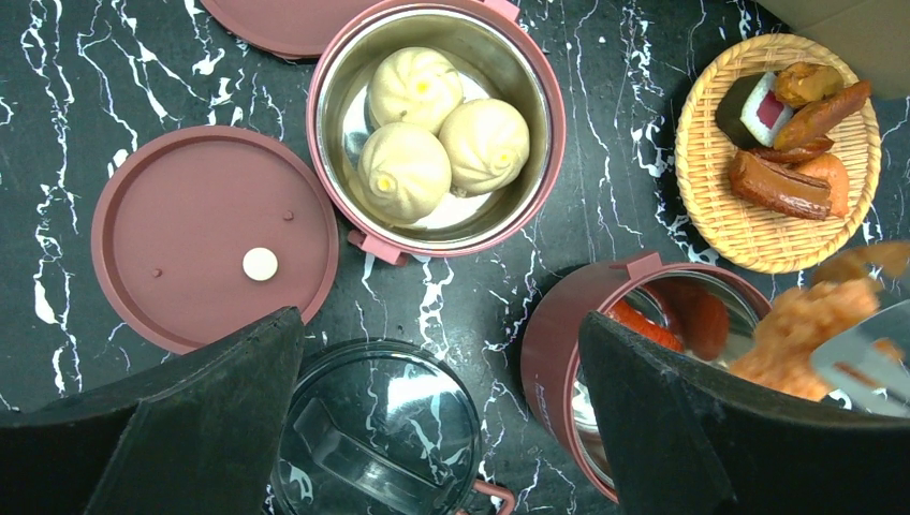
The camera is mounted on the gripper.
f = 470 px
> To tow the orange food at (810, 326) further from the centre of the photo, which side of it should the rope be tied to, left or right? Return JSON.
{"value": "right"}
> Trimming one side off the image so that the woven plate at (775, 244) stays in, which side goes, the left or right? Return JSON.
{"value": "left"}
